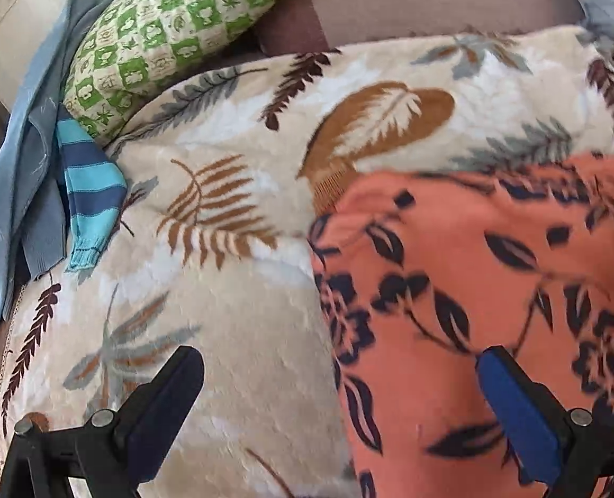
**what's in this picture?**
An orange fabric item with a dark floral print lies on a beige leaf-print blanket, with a green patterned pillow and some blue clothing behind it and two gripper fingers in front.

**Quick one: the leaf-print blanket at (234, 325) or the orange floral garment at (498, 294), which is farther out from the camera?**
The leaf-print blanket

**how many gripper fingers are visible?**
two

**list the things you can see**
An orange floral cloth, a leaf-print blanket, a green and white pillow, blue clothing, a striped knit piece and two gripper fingers.

